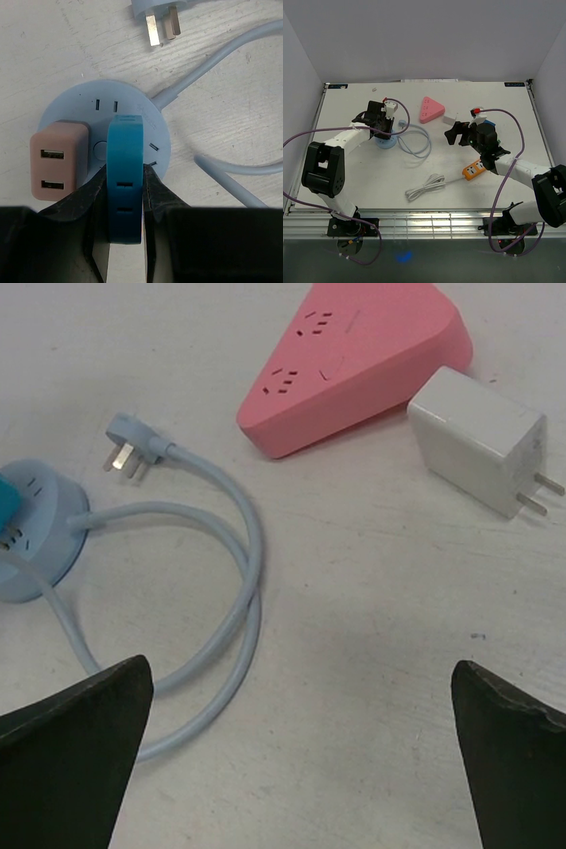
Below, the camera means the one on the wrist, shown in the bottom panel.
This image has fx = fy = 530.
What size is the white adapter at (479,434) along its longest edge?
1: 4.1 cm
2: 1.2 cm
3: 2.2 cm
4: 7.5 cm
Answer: 4
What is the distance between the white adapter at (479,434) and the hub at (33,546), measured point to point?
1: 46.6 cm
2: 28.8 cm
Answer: 2
